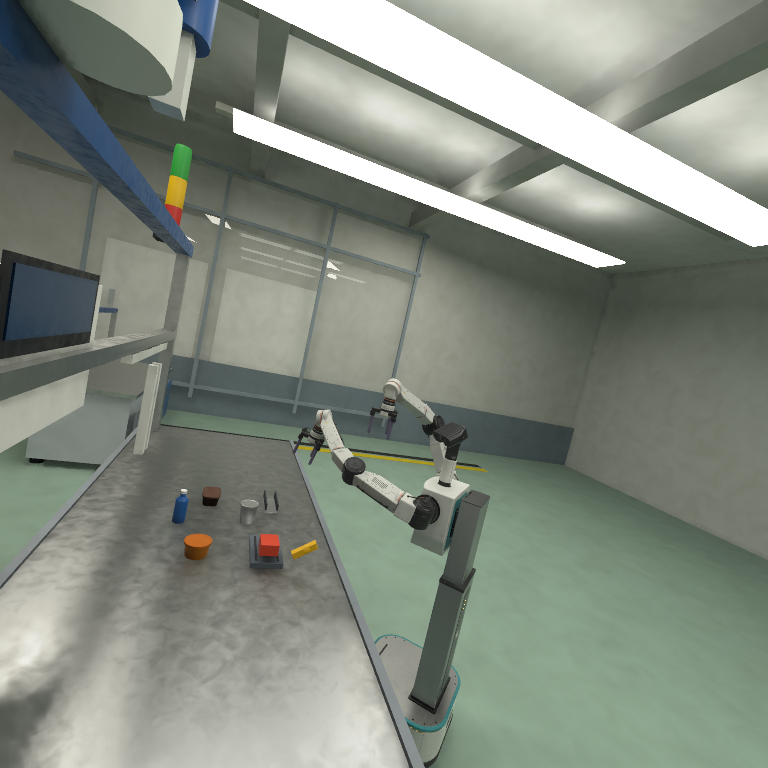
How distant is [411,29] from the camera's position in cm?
275.5

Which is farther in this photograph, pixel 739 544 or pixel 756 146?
pixel 739 544

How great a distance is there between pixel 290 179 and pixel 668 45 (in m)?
5.607

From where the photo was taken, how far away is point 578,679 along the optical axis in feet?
9.015

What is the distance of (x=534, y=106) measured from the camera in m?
3.248

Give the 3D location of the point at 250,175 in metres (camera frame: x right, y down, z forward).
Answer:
(-2.216, -3.462, 6.808)

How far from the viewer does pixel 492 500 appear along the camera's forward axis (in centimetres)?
614.2

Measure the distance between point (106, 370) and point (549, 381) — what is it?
28.655 feet

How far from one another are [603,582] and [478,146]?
18.156 ft

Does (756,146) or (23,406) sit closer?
(23,406)

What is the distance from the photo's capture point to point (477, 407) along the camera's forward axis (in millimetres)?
9224

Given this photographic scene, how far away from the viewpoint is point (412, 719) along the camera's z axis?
1.865 m

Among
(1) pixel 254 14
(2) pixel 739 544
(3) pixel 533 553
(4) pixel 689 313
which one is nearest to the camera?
(1) pixel 254 14

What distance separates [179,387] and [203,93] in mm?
4407

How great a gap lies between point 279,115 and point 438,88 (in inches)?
142.59

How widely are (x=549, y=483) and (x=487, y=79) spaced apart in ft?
22.750

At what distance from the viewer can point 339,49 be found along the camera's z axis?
3706 mm

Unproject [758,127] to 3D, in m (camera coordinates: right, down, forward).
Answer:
(3.702, -2.536, 4.054)

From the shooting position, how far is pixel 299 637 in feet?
4.375

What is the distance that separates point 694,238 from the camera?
271.73 inches

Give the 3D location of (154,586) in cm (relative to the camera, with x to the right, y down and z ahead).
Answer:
(-79.3, 69.9, 141.6)

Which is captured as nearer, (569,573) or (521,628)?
(521,628)

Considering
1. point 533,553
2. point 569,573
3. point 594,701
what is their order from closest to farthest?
point 594,701, point 569,573, point 533,553
